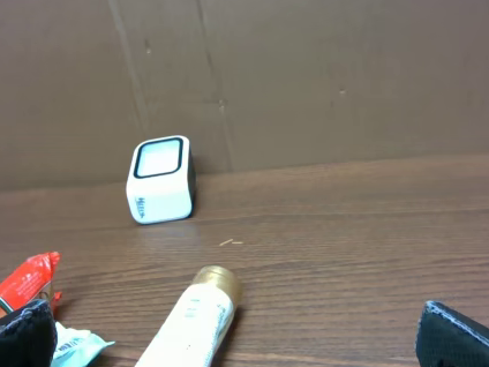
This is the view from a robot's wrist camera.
how far from the gold cap near 219,281 are the gripper tips right now
[centimeters] Leave out the unit. Answer: 24.4
how far from the long orange packet near 24,284 are the gripper tips right now
[centimeters] Leave out the unit. Answer: 33.8
how far from the white scanner near 160,180 are the gripper tips right now
[centimeters] Leave out the unit. Answer: 44.2
